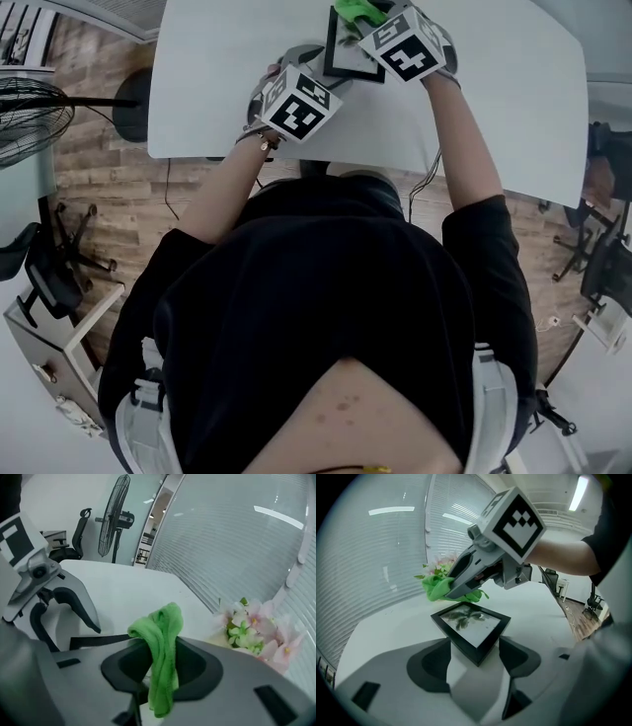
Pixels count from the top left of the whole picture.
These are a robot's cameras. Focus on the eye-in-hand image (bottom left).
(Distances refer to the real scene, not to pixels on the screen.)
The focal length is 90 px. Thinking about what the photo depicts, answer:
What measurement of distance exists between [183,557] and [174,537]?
23.7cm

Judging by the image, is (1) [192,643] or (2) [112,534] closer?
(1) [192,643]

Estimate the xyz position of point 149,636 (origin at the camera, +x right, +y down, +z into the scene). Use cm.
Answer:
(-1.0, 4.2, 9.6)

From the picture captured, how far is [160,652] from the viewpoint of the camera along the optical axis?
0.10m

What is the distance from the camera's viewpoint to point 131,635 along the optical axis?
0.10 meters

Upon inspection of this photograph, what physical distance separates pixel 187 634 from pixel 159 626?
13.6 centimetres

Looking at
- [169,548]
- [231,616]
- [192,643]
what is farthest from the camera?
[169,548]

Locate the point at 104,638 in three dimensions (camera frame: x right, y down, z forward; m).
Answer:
(-0.090, 0.064, 0.127)

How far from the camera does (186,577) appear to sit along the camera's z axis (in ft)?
1.72

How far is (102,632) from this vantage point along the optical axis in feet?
0.47

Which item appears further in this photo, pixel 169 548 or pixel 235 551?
pixel 169 548

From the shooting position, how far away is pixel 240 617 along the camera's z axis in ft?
0.30

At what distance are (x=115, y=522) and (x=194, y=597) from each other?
2.320 feet

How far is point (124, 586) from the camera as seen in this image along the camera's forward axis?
0.27 meters

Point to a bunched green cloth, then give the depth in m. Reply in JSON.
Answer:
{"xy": [162, 645], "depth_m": 0.097}

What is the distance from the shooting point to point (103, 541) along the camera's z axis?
530 mm

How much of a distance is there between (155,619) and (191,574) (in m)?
0.46

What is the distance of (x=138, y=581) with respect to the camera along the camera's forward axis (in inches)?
12.63
